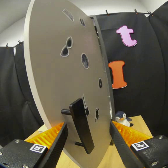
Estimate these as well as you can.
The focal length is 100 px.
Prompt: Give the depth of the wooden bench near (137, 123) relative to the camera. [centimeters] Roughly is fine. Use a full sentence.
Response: Along the camera's viewing axis, the wooden bench near (137, 123) is 69 cm out.

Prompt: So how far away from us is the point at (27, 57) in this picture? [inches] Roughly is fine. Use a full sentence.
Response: The camera is separated from the point at (27, 57) by 4 in.

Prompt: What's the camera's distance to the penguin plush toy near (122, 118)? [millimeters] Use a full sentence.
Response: The camera sees the penguin plush toy near (122, 118) at a depth of 613 mm.

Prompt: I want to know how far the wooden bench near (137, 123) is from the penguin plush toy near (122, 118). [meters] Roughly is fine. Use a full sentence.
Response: Taking depth into account, the wooden bench near (137, 123) and the penguin plush toy near (122, 118) are 0.25 m apart.

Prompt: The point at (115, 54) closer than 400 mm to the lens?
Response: No

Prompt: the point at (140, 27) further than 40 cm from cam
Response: Yes

